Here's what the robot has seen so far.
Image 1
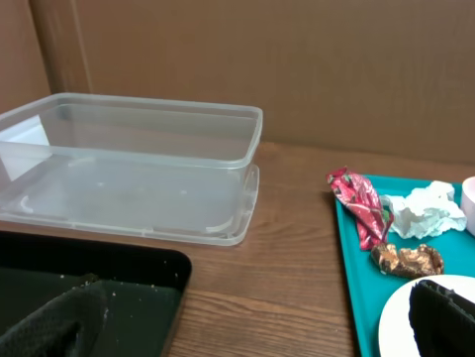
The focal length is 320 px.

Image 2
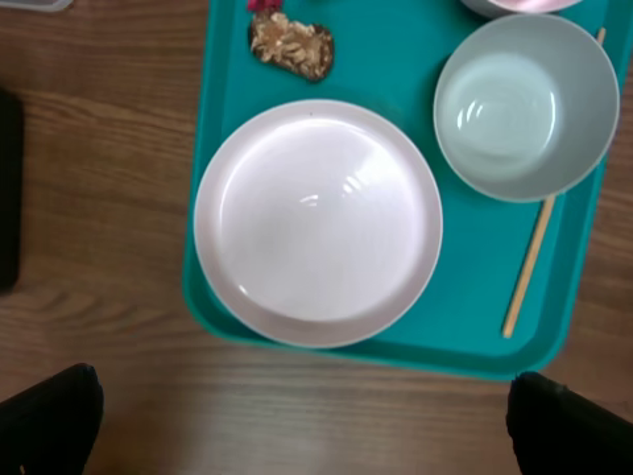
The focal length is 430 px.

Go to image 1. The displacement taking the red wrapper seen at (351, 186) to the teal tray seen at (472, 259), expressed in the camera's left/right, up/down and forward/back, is 11 cm right, 8 cm down and 8 cm back.
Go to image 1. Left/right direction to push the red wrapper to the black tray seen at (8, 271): left.
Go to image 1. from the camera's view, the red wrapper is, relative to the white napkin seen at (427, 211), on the left.
